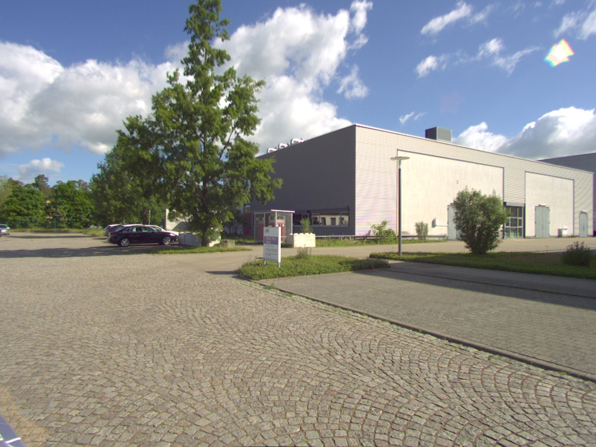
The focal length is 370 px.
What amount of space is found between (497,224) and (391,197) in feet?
46.9

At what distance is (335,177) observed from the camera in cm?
2967

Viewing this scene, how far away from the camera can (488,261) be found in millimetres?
12249

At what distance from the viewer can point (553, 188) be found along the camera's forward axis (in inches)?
1819

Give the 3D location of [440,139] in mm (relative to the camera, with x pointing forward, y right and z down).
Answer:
(35888, 13380, -7765)

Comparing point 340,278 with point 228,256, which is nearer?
point 340,278

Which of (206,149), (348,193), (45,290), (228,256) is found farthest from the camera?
(348,193)

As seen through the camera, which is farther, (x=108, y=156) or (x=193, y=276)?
(x=108, y=156)

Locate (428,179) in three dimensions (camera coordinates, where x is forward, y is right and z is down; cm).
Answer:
(3277, 1122, -369)

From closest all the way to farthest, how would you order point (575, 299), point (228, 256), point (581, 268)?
point (575, 299) < point (581, 268) < point (228, 256)

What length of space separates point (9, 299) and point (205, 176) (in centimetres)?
1392

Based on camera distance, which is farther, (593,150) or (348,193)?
(593,150)

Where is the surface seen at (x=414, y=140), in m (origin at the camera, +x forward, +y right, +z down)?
(31.79, 9.73, -6.76)

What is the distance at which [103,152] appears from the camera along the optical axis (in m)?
43.7

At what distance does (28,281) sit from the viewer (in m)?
9.17

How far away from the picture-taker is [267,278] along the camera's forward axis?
380 inches

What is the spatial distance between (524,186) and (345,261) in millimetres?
38368

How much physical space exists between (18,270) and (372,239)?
2104 centimetres

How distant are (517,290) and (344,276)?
3.83m

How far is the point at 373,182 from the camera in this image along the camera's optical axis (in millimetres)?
28816

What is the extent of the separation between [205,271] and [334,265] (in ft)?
12.9

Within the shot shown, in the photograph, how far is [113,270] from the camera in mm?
11477

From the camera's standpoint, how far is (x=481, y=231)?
1578 cm
